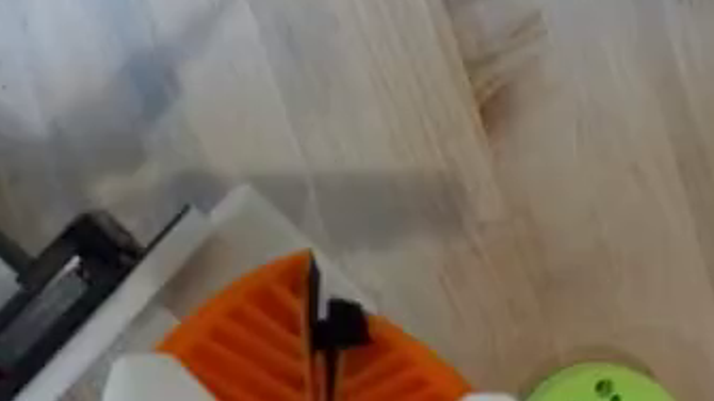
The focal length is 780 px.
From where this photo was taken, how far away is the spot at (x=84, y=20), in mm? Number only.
370
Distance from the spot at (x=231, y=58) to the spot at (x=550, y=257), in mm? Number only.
189
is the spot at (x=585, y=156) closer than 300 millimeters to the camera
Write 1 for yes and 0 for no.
0
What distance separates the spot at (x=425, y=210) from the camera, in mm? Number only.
396
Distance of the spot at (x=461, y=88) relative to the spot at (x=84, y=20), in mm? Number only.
185
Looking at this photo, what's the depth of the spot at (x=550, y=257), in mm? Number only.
406
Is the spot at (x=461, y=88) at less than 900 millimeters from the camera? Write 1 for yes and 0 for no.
1
